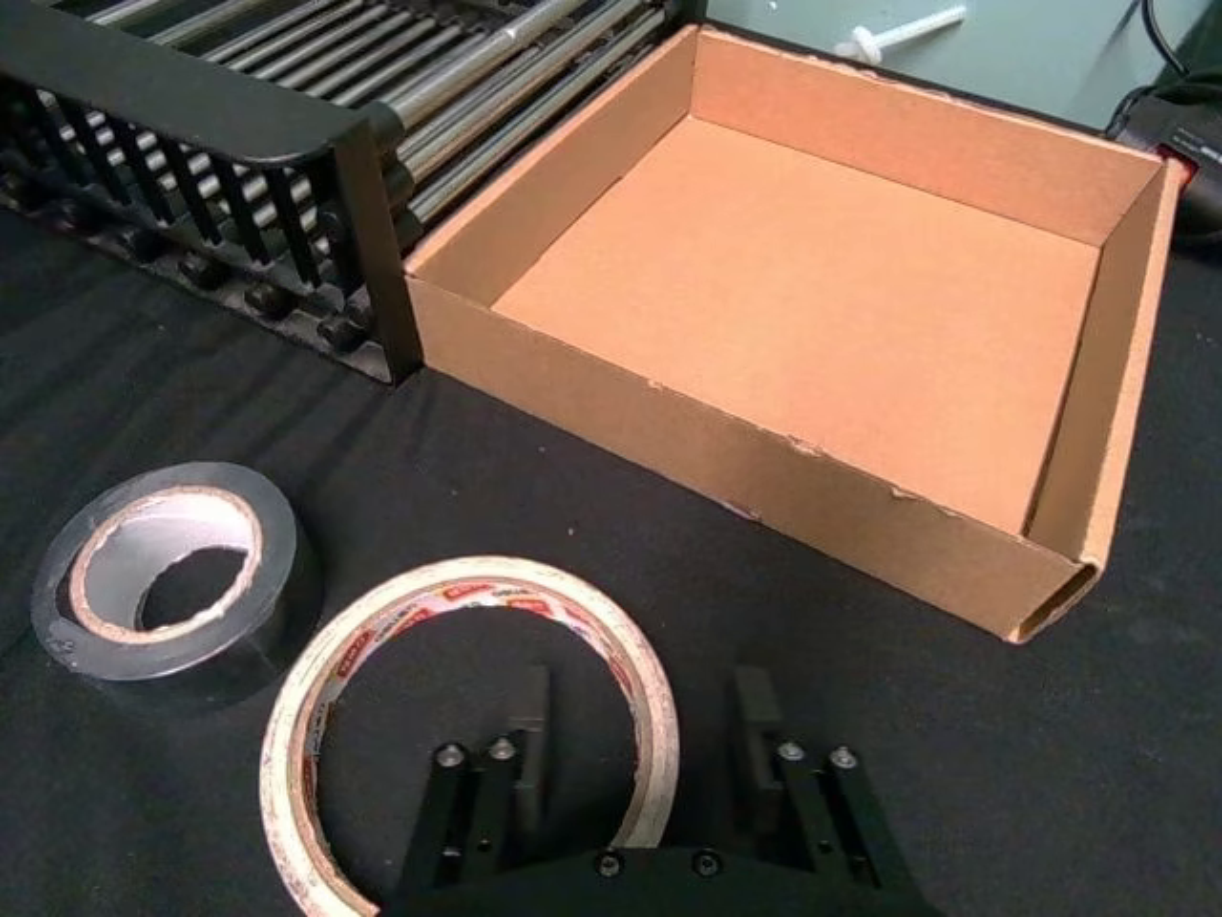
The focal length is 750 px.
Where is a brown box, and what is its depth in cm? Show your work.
Location: (764, 488)
Edge pixels: (457, 213), (1136, 415)
Apparent size = √((1136 - 457)² + (415 - 213)²) = 708 px
Real size ≈ 20.3 cm
Depth = focal length · real size / apparent size = 750 · 20.3 / 708 = 21.5 cm
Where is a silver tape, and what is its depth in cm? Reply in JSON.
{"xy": [178, 575], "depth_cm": 20.3}
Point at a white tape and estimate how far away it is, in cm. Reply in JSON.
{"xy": [384, 660], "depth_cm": 19.1}
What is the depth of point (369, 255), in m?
0.206
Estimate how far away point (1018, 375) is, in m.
0.257
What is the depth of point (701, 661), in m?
0.192
